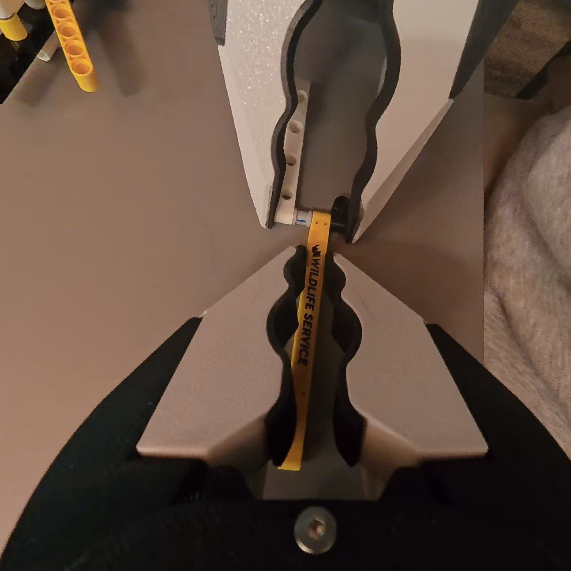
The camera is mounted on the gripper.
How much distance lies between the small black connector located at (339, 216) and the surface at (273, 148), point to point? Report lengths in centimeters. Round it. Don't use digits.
four centimetres

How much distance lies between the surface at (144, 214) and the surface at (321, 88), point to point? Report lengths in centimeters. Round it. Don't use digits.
ten centimetres

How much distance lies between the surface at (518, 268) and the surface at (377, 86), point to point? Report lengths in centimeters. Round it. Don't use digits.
twelve centimetres

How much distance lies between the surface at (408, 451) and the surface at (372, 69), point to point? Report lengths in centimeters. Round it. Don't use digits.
nineteen centimetres

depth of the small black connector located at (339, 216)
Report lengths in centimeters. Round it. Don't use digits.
fifteen centimetres

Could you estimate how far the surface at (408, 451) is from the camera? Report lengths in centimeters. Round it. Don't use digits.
six centimetres

